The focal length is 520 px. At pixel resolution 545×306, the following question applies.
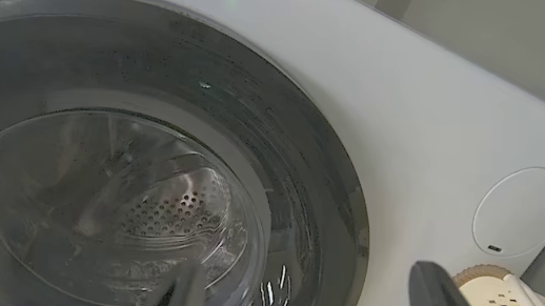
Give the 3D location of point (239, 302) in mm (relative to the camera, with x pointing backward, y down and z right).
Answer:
(-532, 155, -35)

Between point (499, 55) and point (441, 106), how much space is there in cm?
39.7

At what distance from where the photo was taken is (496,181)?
0.511 meters

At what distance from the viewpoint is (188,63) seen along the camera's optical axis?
0.374 metres

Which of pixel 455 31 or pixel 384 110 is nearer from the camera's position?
pixel 384 110

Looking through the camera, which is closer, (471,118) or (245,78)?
(245,78)

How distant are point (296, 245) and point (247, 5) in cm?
21.0

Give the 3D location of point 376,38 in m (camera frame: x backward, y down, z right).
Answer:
(-0.433, -0.094, 0.085)

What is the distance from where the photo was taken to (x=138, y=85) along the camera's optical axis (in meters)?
0.386

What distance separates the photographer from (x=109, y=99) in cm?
39.7

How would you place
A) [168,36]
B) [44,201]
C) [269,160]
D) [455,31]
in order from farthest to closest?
1. [455,31]
2. [44,201]
3. [269,160]
4. [168,36]

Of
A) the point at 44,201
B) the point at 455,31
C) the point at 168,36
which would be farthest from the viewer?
the point at 455,31

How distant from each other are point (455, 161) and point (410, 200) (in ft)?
0.183

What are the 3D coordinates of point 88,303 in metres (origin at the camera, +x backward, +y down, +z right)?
(-0.552, 0.161, -0.197)

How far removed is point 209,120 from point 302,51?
0.095m

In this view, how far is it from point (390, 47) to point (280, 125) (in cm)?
11.8

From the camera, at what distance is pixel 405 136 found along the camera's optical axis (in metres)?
0.475

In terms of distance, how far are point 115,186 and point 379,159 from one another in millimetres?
251

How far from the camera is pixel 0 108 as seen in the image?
397 millimetres

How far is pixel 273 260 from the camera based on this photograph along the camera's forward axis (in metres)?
0.485

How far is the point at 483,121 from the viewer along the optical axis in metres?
0.481

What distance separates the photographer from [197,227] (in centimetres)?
53.3

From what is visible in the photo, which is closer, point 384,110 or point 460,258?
point 384,110
